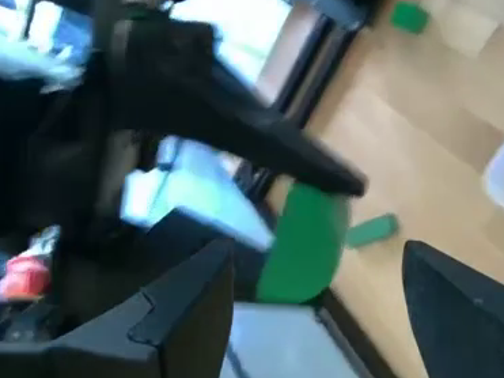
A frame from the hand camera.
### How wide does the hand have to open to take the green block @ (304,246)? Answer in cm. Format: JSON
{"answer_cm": 2.2}

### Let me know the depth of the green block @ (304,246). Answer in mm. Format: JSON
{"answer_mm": 138}

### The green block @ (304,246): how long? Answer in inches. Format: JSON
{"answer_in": 1.5}

